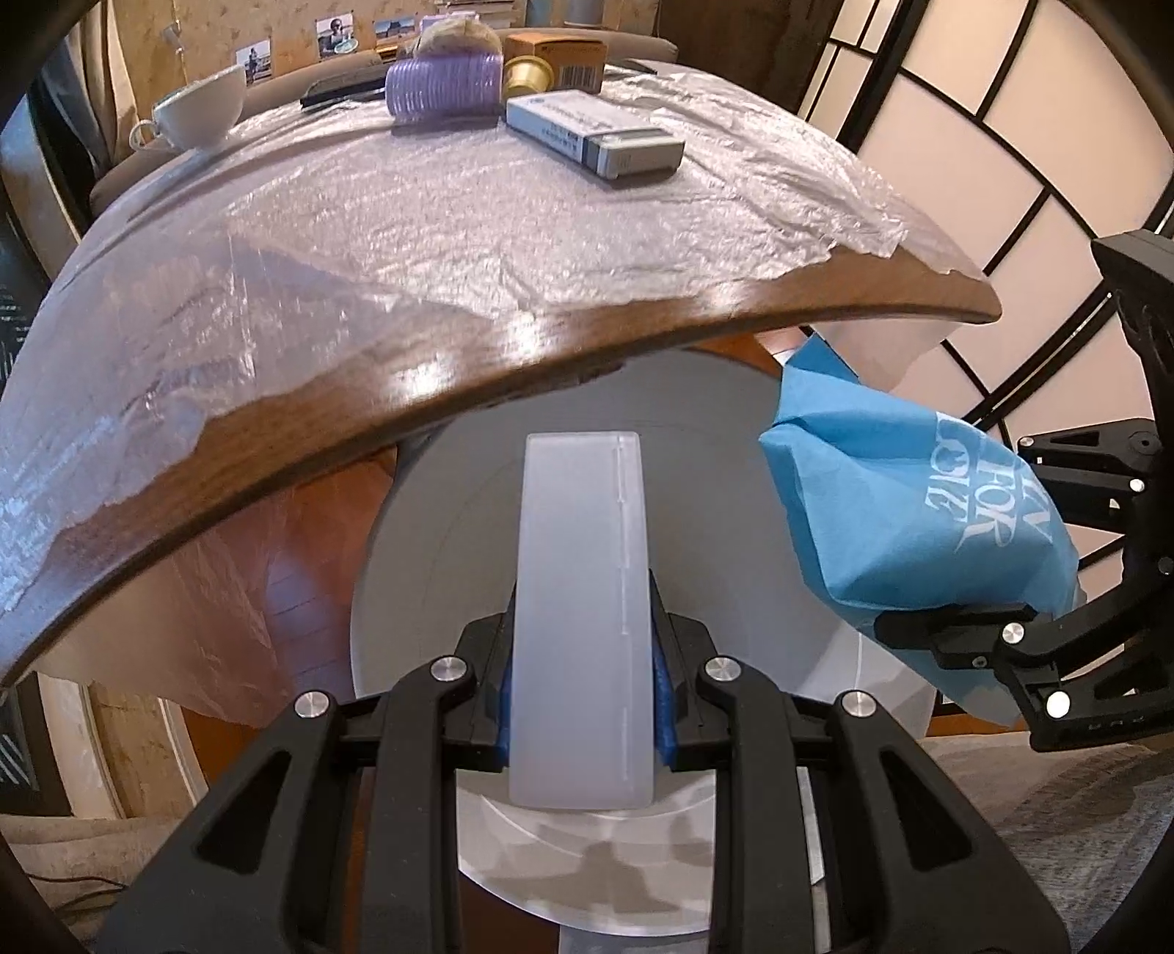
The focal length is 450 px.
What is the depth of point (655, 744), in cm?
6.8
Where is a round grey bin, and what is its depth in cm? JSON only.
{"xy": [441, 529], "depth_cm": 17.7}
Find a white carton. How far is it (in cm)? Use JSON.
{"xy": [593, 136], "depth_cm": 16.0}
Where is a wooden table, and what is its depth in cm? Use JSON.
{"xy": [470, 373], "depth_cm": 11.3}
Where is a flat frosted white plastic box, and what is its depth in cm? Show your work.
Location: (580, 618)
Edge pixels: (513, 621), (651, 621)
Size in pixels = 651 - 513 = 138 px
Real size ≈ 2.5 cm
Distance = focal length × real size / size in pixels = 450 × 2.5 / 138 = 8.2 cm
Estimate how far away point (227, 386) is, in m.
0.102
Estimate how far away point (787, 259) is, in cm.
15.9
